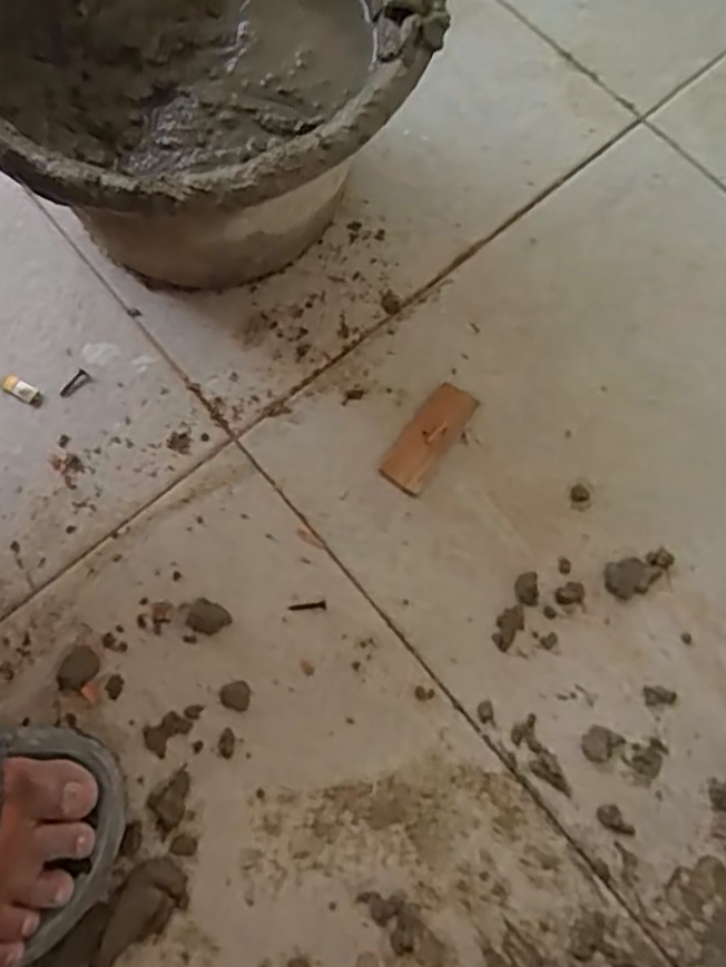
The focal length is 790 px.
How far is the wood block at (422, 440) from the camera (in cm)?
52.0
